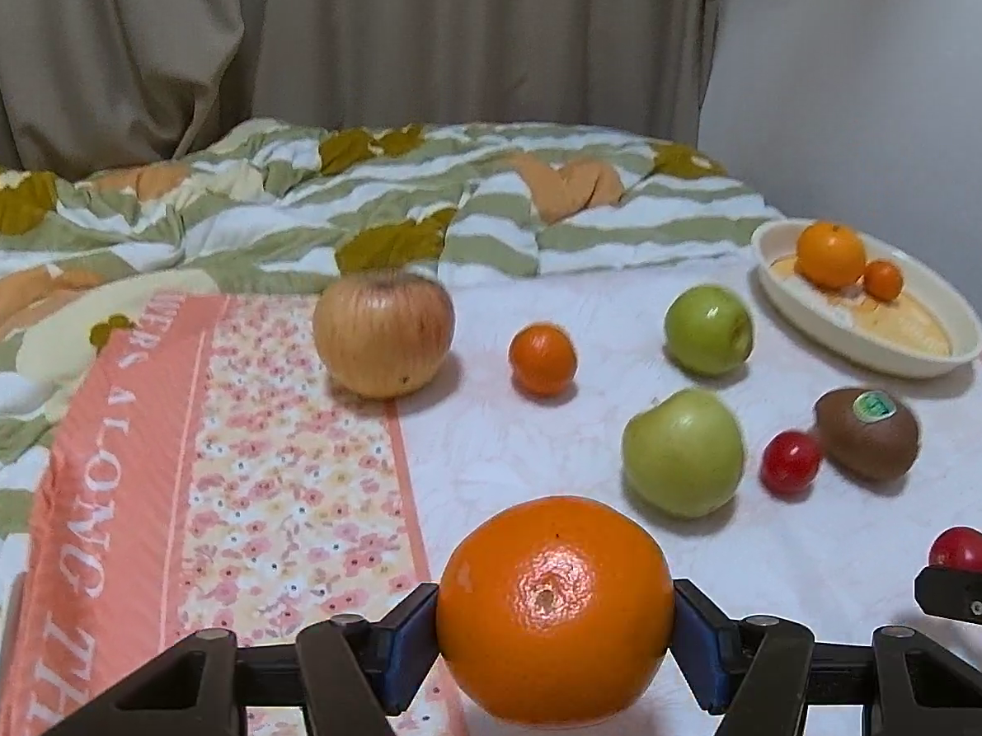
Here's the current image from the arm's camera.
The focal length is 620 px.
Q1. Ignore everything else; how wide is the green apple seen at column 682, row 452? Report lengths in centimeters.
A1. ~5.3 cm

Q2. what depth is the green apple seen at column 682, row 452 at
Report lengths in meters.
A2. ~0.249 m

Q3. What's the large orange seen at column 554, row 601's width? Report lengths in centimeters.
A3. ~5.3 cm

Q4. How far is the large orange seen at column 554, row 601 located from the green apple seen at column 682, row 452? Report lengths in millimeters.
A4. ~139 mm

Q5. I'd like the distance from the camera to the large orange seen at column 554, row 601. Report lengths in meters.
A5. ~0.124 m

